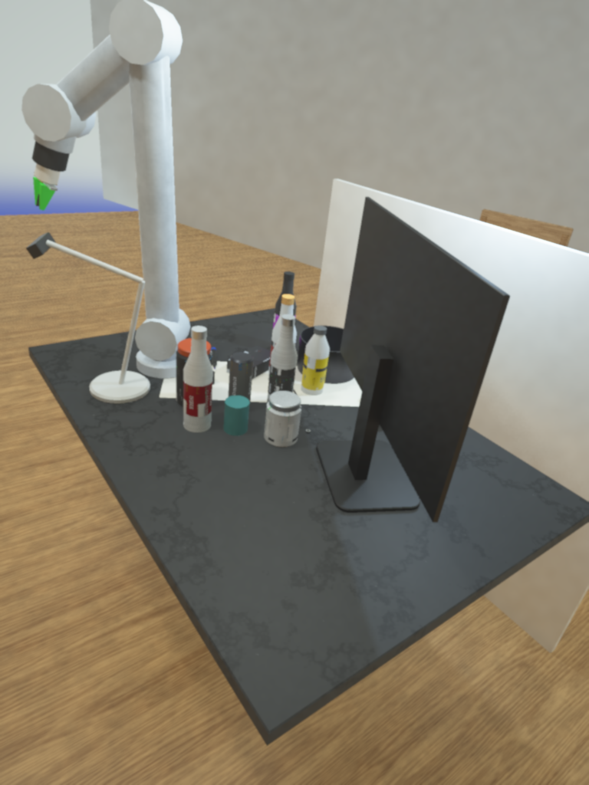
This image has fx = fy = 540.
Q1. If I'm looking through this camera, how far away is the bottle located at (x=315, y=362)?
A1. 1.31 m

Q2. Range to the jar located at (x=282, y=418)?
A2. 1.11 m

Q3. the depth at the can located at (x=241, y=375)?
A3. 1.20 m

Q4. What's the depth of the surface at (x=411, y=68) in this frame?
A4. 3.43 m

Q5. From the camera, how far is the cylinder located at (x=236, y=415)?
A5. 1.14 m

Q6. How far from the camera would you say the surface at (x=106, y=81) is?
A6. 1.07 m

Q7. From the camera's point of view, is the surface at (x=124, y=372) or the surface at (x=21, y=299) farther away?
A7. the surface at (x=21, y=299)

